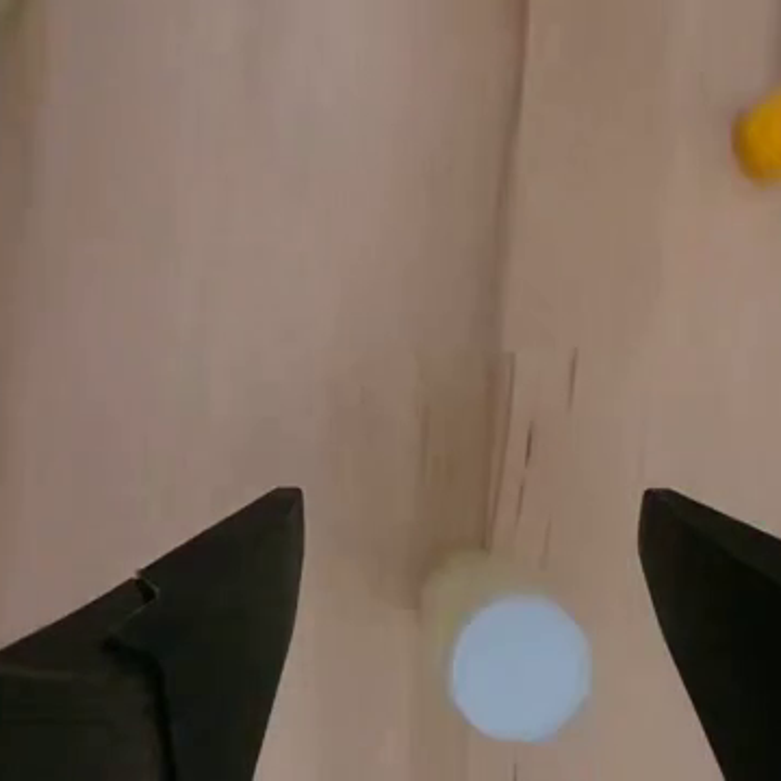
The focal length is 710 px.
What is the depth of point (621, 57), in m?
0.193
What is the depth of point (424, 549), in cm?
18.5
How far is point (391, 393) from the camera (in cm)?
18.5
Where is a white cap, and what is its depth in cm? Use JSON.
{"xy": [521, 660], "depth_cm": 12.6}
